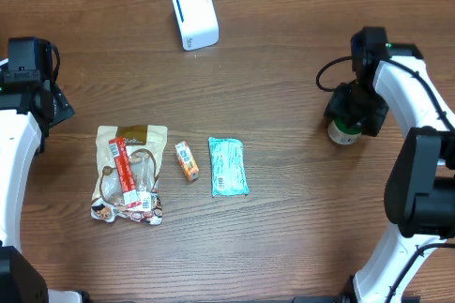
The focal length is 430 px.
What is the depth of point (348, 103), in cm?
80.8
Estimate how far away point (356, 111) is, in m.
0.801
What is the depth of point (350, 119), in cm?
83.0
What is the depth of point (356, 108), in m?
0.793
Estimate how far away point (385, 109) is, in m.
0.824
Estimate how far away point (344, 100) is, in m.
0.839
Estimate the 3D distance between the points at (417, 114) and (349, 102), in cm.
26.9
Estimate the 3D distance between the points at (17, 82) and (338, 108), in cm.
58.2
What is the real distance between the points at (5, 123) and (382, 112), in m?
0.666
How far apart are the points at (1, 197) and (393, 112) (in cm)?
51.9
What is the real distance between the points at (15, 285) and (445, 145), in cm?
50.6
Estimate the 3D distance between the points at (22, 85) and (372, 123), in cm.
62.2
